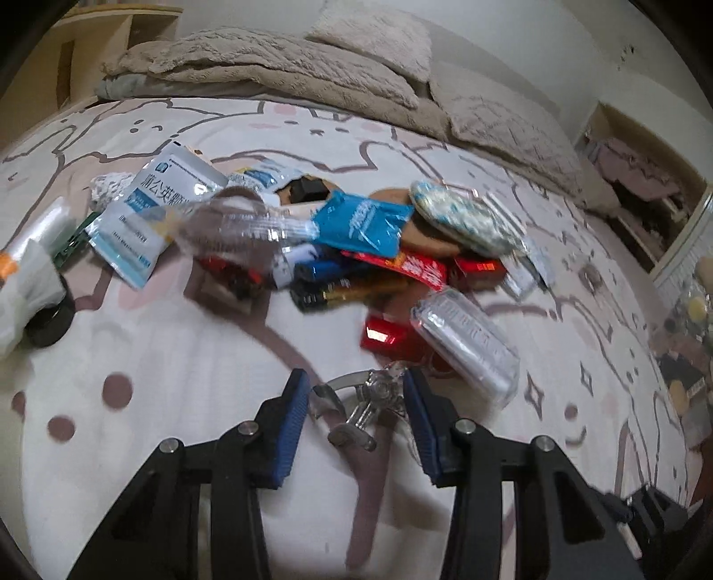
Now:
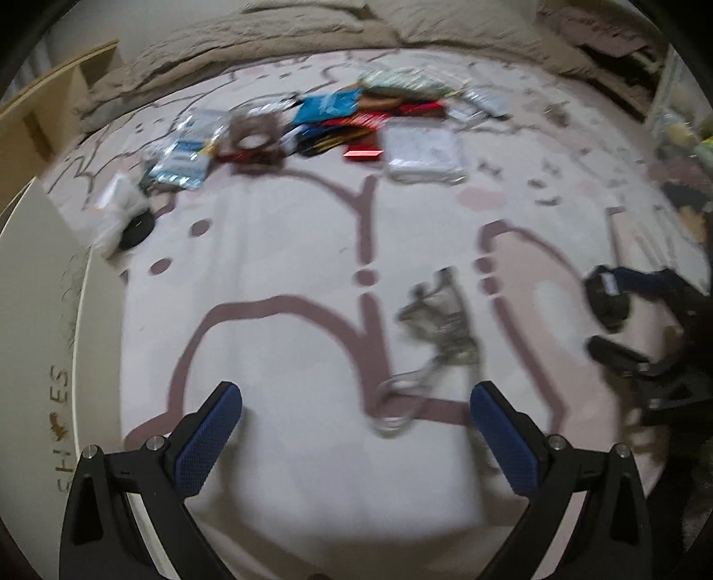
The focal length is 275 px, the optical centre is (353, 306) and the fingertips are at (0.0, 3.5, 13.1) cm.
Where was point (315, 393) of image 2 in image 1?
out of view
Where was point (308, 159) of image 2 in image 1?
[305, 315]
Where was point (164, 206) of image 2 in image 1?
[88, 295]
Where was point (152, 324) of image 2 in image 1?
[56, 524]
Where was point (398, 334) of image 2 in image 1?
out of view
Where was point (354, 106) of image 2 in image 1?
[396, 237]
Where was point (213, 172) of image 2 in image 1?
[164, 266]
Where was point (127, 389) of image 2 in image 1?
out of view
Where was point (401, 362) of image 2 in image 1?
out of view
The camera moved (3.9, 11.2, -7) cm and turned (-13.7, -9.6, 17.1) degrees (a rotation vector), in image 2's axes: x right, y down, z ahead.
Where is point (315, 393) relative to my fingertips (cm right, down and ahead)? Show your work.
Same point in image 1: out of view, so can't triangulate
Depth by eye: about 13.0 cm
Right of the camera: about -1.9 cm
Down from the camera: about 4.3 cm
From the fingertips = (right, down, depth) - fingertips = (-1.9, 4.3, 13.0) - (0.0, 3.5, 13.1) = (-1.9, 0.8, -0.1) cm
If I closed now, would that point be between the fingertips? yes
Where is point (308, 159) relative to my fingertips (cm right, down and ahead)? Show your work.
Same point in image 1: (305, 315)
Lens distortion: too large to triangulate
Depth by eye: about 23.1 cm
Right of the camera: about -4.3 cm
Down from the camera: about -13.9 cm
From the fingertips = (right, down, depth) - fingertips = (-4.3, -13.9, 23.1) - (0.0, 3.5, 13.1) = (-4.3, -17.4, 10.0) cm
If I closed now, would that point be between the fingertips? no
